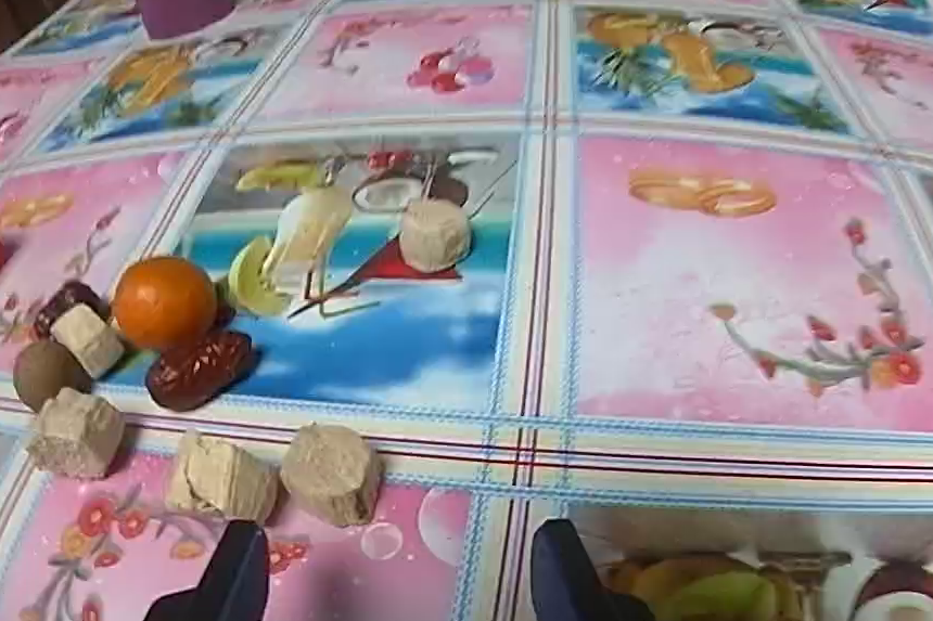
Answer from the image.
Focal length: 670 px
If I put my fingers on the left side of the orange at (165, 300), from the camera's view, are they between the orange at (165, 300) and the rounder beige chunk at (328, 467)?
no

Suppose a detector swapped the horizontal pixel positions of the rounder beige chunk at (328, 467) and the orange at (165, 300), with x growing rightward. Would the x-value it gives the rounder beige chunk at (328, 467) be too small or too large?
too small

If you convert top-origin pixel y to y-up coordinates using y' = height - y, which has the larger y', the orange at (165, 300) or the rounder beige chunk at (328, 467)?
the orange

